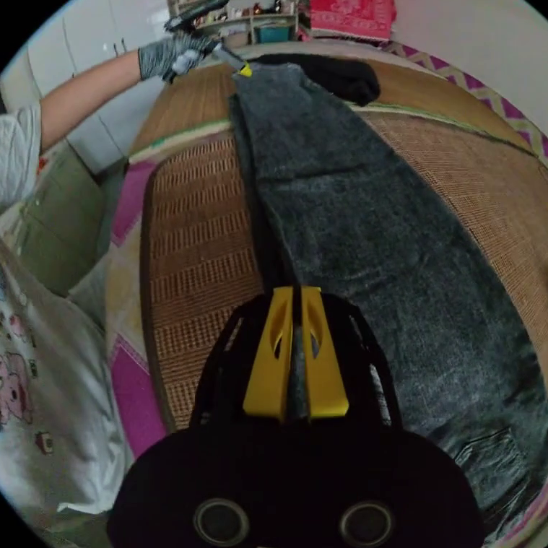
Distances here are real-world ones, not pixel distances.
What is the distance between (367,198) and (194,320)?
0.965ft

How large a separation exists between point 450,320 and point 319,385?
0.787 ft

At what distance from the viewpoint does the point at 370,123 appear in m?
0.378

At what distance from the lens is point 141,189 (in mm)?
363

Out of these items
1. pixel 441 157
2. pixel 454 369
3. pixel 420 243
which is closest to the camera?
pixel 454 369

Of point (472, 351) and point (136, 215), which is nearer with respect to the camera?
point (472, 351)

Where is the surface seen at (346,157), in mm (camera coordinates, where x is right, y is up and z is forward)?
(122, 207, 315)

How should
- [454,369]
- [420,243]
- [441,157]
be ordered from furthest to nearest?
[441,157], [420,243], [454,369]

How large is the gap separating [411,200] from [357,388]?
0.323 meters

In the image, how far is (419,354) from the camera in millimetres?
182

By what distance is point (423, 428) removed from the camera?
14.6 cm

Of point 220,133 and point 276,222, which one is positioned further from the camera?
point 220,133

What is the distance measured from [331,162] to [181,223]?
0.261 metres

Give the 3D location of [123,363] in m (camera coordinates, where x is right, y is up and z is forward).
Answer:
(-0.221, -0.122, 0.237)

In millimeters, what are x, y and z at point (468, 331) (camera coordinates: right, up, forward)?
(249, -70, 179)

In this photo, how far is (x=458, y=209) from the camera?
266 mm

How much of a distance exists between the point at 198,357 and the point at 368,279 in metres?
0.224

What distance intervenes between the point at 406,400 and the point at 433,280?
155 mm

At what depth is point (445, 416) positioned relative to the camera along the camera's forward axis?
145 millimetres

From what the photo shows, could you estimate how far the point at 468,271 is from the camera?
0.210 meters

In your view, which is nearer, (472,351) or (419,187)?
(472,351)

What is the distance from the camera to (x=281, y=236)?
0.262 meters

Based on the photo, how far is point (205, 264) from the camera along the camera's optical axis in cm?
26.9
